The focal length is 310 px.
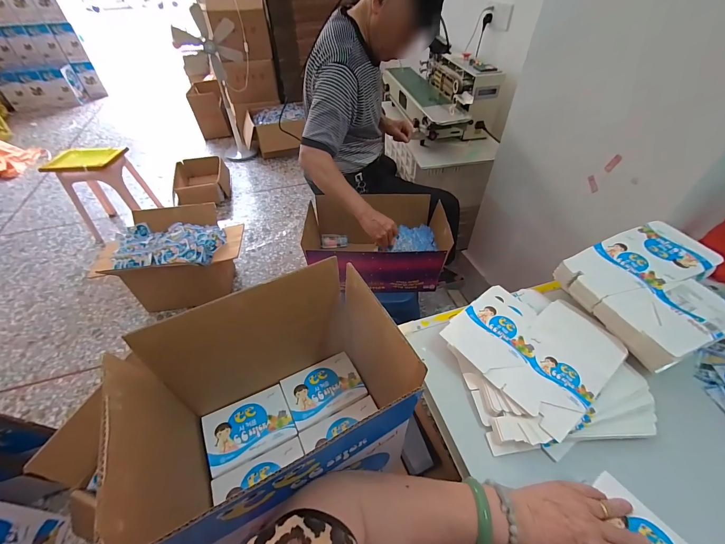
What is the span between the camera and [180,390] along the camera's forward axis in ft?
1.555

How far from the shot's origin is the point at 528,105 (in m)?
1.041

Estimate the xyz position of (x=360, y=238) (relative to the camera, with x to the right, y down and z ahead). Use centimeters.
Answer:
(-0.9, -13.2, 120.2)

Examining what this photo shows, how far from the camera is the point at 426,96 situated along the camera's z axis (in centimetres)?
158.0

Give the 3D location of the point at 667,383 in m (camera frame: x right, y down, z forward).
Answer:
(0.540, 0.197, 0.545)

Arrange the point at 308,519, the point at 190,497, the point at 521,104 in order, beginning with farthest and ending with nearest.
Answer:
1. the point at 521,104
2. the point at 190,497
3. the point at 308,519

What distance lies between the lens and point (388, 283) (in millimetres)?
1015

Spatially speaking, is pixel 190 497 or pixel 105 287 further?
pixel 105 287

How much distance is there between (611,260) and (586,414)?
32.0 cm

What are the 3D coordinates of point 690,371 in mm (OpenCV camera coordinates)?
(618, 186, 578)

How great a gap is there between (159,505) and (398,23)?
44.45 inches

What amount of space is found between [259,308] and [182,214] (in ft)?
4.368

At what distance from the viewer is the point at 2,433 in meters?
0.804

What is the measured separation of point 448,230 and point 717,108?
59.1 centimetres

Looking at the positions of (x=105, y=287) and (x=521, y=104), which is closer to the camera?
(x=521, y=104)

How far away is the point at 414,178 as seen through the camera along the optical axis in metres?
1.404

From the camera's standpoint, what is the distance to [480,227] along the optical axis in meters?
1.436

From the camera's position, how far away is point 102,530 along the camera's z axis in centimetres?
24.7

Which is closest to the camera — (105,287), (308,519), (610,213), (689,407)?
(308,519)

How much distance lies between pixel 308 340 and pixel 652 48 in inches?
39.48

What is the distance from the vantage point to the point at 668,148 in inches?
27.76

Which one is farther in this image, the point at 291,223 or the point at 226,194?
the point at 226,194

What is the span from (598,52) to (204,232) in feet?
5.054
